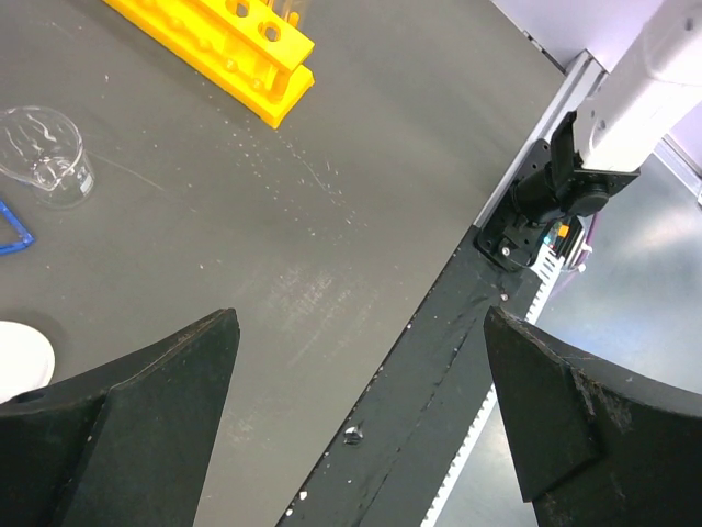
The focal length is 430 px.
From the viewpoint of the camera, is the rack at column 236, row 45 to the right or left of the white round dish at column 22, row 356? right
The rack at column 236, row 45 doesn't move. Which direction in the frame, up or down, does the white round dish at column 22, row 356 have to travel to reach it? up
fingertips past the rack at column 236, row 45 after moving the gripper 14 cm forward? no
